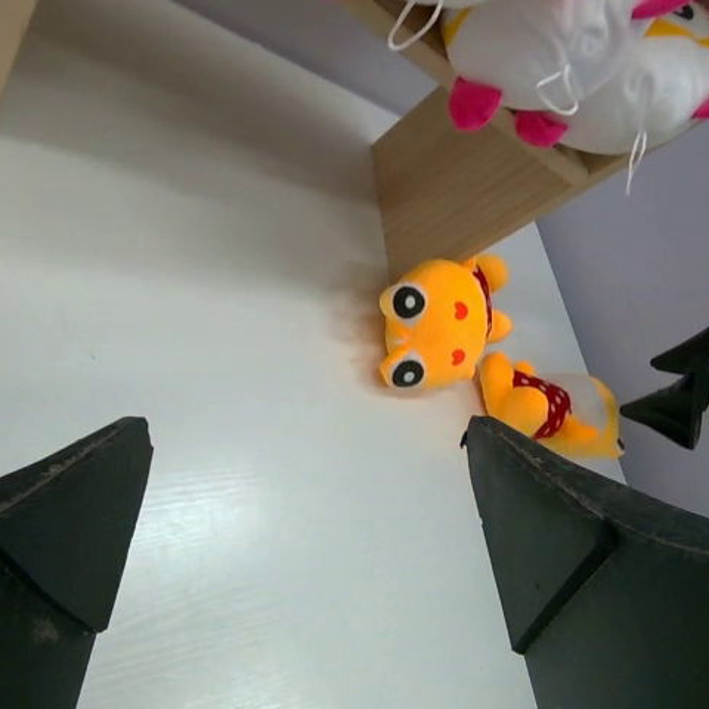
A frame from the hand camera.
The side of the gripper that the white-headed stuffed toy located at column 675, row 81 is on is the right.
Along the tool axis, the yellow toy located at column 442, row 318 sits beyond the tool tip by 256 mm.
Aligning the TCP with the yellow toy located at column 442, row 318 requires a shift to the right.
